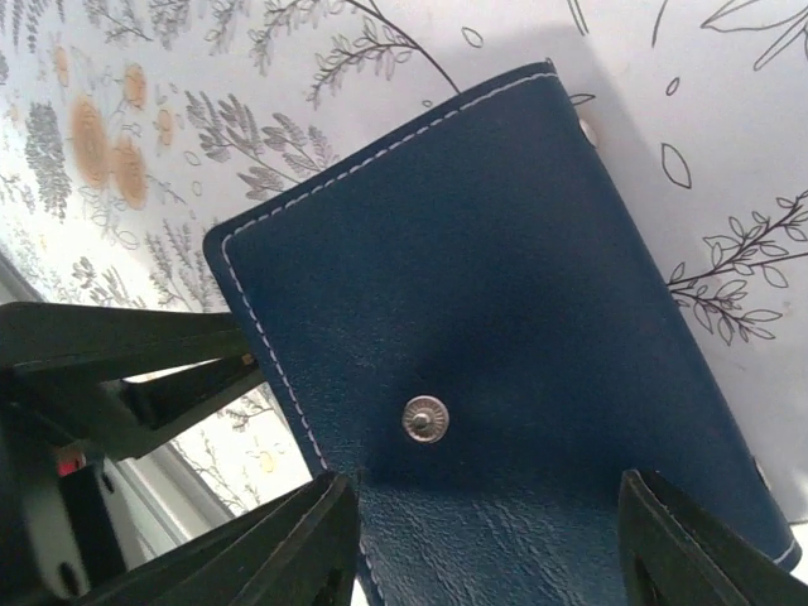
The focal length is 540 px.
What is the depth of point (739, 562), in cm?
6.1
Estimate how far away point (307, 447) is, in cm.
10.9
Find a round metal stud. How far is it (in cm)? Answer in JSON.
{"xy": [427, 410], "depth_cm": 10.4}
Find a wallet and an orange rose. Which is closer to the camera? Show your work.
Wallet: at (482, 362), depth ≈ 10.2 cm
Orange rose: at (89, 129), depth ≈ 25.4 cm
Depths: 10.2 < 25.4
Answer: wallet
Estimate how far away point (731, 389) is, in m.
0.108
